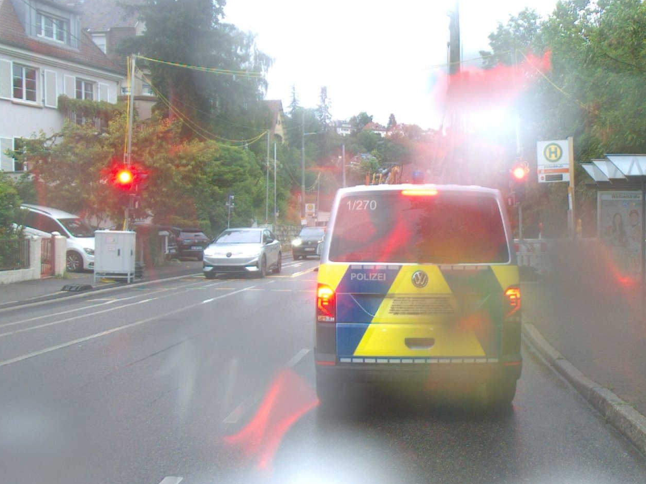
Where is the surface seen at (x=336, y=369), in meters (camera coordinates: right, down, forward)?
(0.12, 1.01, 6.94)

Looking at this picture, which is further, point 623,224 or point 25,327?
point 623,224

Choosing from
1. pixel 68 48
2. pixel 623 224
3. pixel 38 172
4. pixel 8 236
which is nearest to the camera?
pixel 623 224

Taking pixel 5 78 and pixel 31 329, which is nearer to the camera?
pixel 31 329

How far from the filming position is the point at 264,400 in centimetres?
785

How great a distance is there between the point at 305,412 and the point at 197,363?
132 inches

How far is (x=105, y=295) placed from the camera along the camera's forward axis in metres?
19.8

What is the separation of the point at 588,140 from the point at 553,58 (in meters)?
5.44

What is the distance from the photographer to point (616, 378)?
8.23m

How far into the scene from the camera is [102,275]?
23266 millimetres

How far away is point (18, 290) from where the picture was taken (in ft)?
65.8

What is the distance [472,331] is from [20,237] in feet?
59.8

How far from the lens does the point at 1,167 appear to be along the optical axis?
117 feet

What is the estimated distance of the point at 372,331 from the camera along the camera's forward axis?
274 inches

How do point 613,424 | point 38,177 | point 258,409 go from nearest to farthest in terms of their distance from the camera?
1. point 613,424
2. point 258,409
3. point 38,177

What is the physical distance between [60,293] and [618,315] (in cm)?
1239

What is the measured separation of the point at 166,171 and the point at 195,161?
217cm

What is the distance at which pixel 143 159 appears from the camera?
1128 inches

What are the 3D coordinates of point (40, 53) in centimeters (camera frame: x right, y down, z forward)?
(-1205, -770, 3697)

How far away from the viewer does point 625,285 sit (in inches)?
805

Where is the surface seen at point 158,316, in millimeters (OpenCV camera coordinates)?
(-2898, 1266, 15158)

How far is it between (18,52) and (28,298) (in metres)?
20.3

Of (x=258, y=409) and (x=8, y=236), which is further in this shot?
(x=8, y=236)
